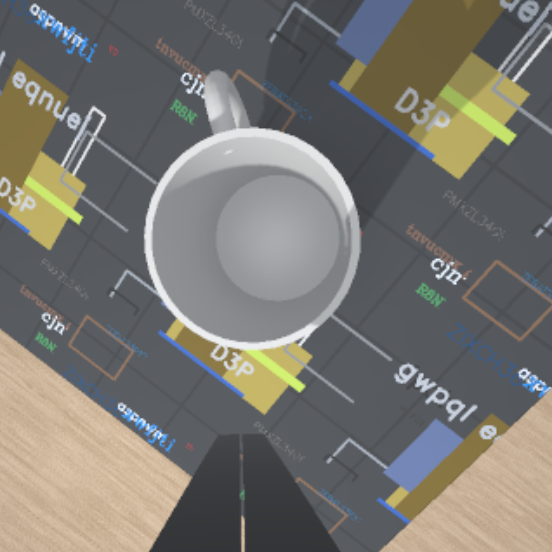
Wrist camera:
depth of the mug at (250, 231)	10 in.
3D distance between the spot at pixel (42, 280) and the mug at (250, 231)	6 in.
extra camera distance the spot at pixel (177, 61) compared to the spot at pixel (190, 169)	4 in.
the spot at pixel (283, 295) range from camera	10 in.
